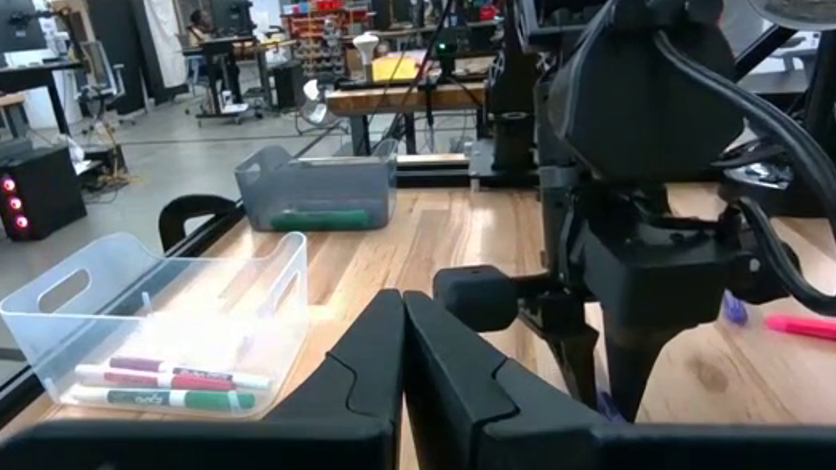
TCP to the green marker at (175, 398) along tool axis (cm): 20
left/right shift for the green marker at (175, 398) (cm; count right as positive): -14
the green marker at (175, 398) above/below tool axis (wrist cam) (cm; positive means down): 18
